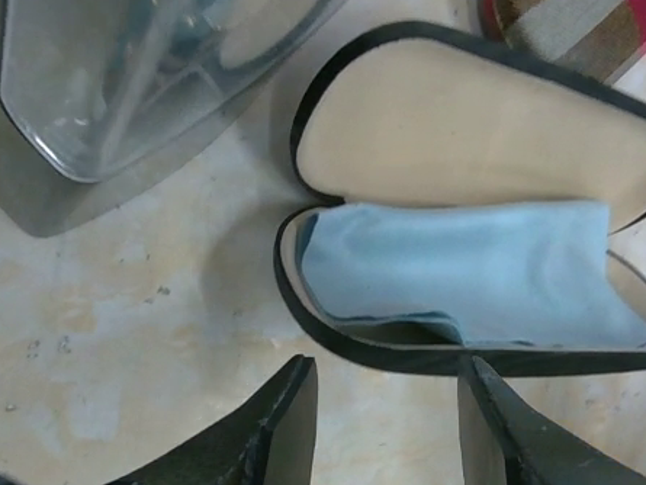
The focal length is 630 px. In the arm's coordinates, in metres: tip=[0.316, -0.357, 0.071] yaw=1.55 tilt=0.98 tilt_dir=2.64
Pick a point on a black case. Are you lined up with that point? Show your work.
Black case: at (391, 350)
Where the gripper would land, going straight down: (368, 368)
Error right in the image ≈ 0.004 m
Error up in the image ≈ 0.005 m
Image right, in the arm's axes = (cos(yaw), sin(yaw)) = (cos(1.55), sin(1.55)) = (0.021, 1.000)
Image up, in the arm's axes = (-sin(yaw), cos(yaw)) = (-1.000, 0.021)
Move = error right × image right + error up × image up = 0.004 × (0.021, 1.000) + 0.005 × (-1.000, 0.021) = (-0.005, 0.004) m
Target = tip + move = (0.316, -0.357) + (-0.005, 0.004) = (0.311, -0.353) m
Distance to move = √((-0.005)² + 0.004²) = 0.006 m
Lined up (within 0.02 m)? 0.006 < 0.02, so yes
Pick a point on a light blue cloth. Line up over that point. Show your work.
Light blue cloth: at (489, 273)
Where the gripper would land, going straight down: (368, 368)
Error right in the image ≈ 0.066 m
Error up in the image ≈ 0.023 m
Image right, in the arm's axes = (cos(yaw), sin(yaw)) = (cos(1.55), sin(1.55)) = (0.021, 1.000)
Image up, in the arm's axes = (-sin(yaw), cos(yaw)) = (-1.000, 0.021)
Move = error right × image right + error up × image up = 0.066 × (0.021, 1.000) + 0.023 × (-1.000, 0.021) = (-0.022, 0.066) m
Target = tip + move = (0.316, -0.357) + (-0.022, 0.066) = (0.294, -0.291) m
Distance to move = √((-0.022)² + 0.066²) = 0.070 m
Lined up before moving (within 0.02 m)? 0.070 ≥ 0.02, so no
